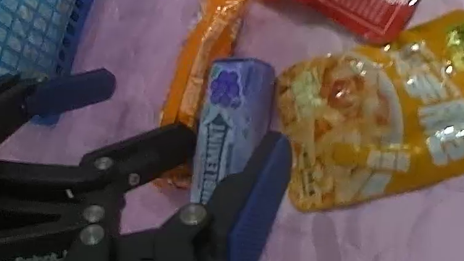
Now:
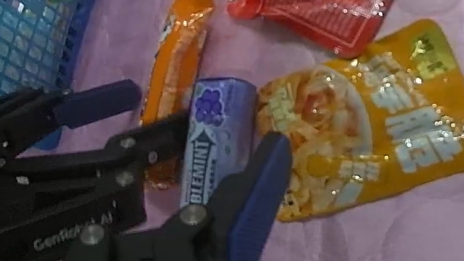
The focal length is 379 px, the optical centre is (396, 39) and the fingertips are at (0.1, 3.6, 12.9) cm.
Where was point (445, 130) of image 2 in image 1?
out of view
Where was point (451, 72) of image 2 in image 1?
out of view
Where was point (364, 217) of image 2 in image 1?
[390, 209]
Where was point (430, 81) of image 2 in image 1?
out of view
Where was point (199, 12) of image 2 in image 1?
[233, 0]
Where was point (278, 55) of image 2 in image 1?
[304, 38]
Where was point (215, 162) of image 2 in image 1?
[232, 146]
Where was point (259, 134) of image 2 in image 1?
[279, 119]
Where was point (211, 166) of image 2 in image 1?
[227, 150]
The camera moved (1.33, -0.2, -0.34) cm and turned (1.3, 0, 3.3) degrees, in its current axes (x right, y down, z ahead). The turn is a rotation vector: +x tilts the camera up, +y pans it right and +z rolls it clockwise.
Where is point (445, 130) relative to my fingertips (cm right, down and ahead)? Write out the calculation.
Same point in image 1: out of view, so can't triangulate
Depth by eye ≈ 13.3 cm
Right of the camera = (x − centre x) × depth ÷ focal length = (445 − 396) × 13.3 ÷ 379 = 1.7 cm
Down from the camera = (y − centre y) × depth ÷ focal length = (130 − 39) × 13.3 ÷ 379 = 3.2 cm
From the fingertips = (right, down, depth) − fingertips = (1.7, 3.2, 13.3) − (0.1, 3.6, 12.9) = (1.6, -0.4, 0.4) cm
Is that point where the fingertips would close? yes
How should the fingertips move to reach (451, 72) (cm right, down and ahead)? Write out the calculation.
Same point in image 1: out of view, so can't triangulate
Depth by eye ≈ 14.1 cm
Right of the camera = (x − centre x) × depth ÷ focal length = (451 − 396) × 14.1 ÷ 379 = 2.0 cm
Down from the camera = (y − centre y) × depth ÷ focal length = (72 − 39) × 14.1 ÷ 379 = 1.2 cm
From the fingertips = (right, down, depth) − fingertips = (2.0, 1.2, 14.1) − (0.1, 3.6, 12.9) = (1.9, -2.4, 1.2) cm
Is that point where the fingertips would close? no
